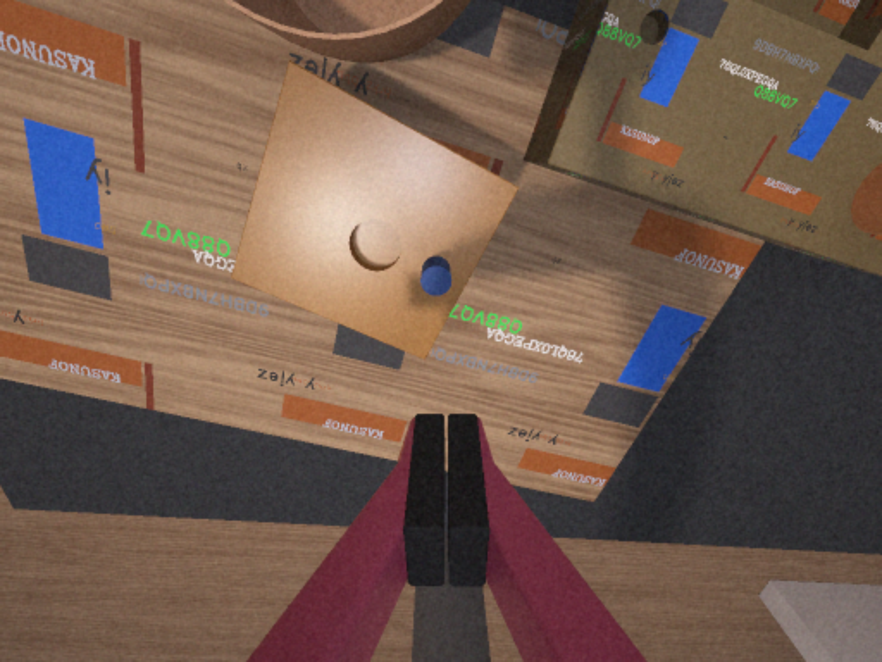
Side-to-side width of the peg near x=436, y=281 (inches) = 0.5
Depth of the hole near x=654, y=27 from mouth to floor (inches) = 0.3
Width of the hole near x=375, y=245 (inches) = 0.9
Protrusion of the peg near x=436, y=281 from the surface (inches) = 0.6
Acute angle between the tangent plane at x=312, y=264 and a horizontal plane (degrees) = 0
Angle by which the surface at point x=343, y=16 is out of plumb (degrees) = 90
